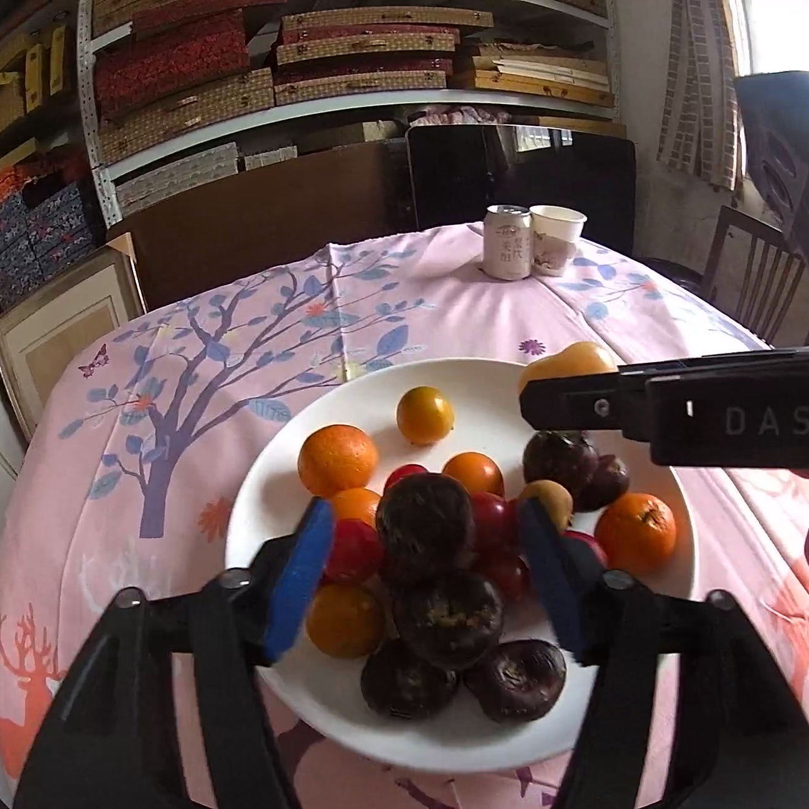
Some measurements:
For the red tomato near <356, 551> and the can near <508, 223> to be equally far from the camera by moving only the can near <508, 223>, should the can near <508, 223> go away from the camera or toward the camera? Toward the camera
Which would survive longer if the image were gradually cropped from the right: the can near <508, 223> or the red tomato near <356, 551>? The red tomato
Is it correct to say that the red tomato near <356, 551> sits farther from the camera than the can near <508, 223>? No
Would pushing the red tomato near <356, 551> to the right, as seen from the camera, move it toward the can near <508, 223>? Yes
